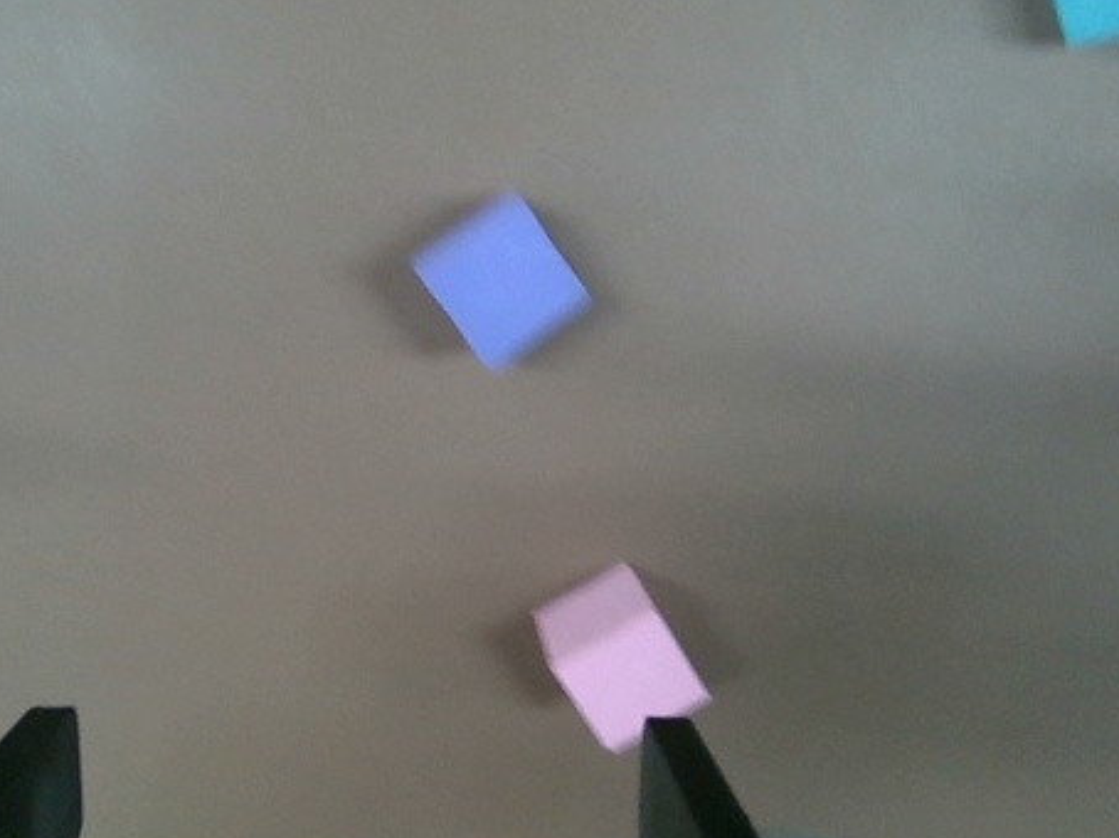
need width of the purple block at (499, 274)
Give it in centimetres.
5.8
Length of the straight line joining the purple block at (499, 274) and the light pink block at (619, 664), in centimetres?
21.0
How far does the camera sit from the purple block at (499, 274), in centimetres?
45.0
